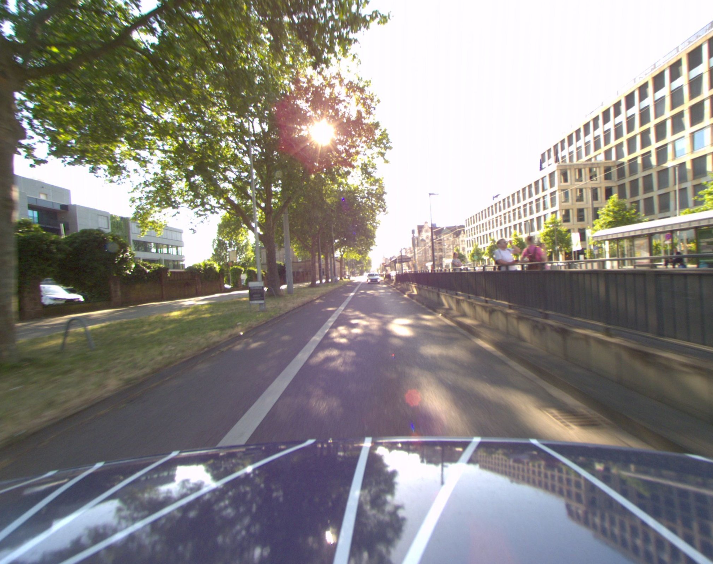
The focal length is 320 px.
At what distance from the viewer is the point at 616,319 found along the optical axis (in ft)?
11.9

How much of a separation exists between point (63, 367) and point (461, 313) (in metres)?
9.55

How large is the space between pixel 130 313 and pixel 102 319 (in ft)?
6.82

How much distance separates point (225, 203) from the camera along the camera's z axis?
23871 mm

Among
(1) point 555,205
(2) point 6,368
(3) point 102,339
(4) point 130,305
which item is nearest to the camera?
(2) point 6,368

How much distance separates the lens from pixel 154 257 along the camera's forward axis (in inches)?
3001

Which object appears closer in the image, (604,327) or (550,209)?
(604,327)

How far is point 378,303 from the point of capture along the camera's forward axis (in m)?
17.0

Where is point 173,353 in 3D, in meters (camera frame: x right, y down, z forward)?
(-3.76, 1.48, 6.84)

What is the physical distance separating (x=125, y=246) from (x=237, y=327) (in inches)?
596

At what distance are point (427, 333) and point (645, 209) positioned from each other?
214 ft

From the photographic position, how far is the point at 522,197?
71.7 metres

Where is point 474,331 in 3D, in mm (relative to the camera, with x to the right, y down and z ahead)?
(2909, 1211, 7760)

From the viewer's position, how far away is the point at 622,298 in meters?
3.51

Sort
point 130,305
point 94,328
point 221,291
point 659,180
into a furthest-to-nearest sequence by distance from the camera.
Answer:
point 659,180
point 221,291
point 130,305
point 94,328

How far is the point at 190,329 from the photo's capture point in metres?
9.86

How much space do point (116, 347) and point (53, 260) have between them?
11642 mm

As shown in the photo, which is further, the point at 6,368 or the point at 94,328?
the point at 94,328

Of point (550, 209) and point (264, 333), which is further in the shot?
point (550, 209)

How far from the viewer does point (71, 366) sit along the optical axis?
6525 mm

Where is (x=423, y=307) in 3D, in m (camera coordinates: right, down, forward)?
(3.02, 1.14, 14.13)

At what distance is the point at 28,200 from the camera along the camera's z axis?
161ft

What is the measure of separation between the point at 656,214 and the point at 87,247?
71.0 m
